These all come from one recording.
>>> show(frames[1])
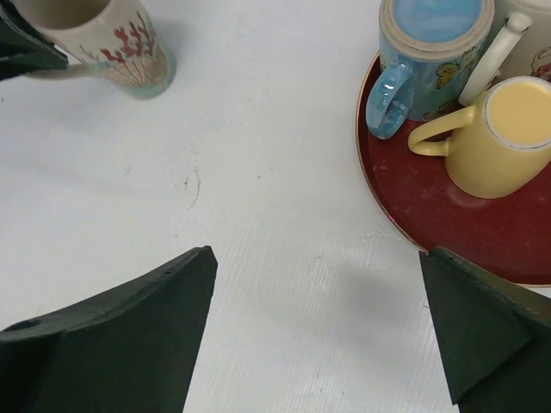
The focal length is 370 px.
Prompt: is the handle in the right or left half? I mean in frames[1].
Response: Right.

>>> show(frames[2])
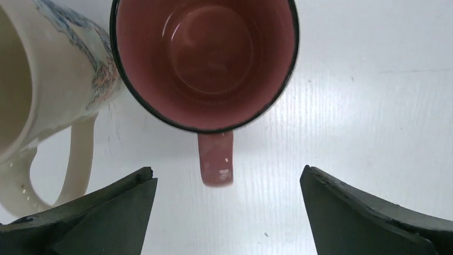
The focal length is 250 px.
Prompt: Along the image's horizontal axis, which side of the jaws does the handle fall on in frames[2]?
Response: Left.

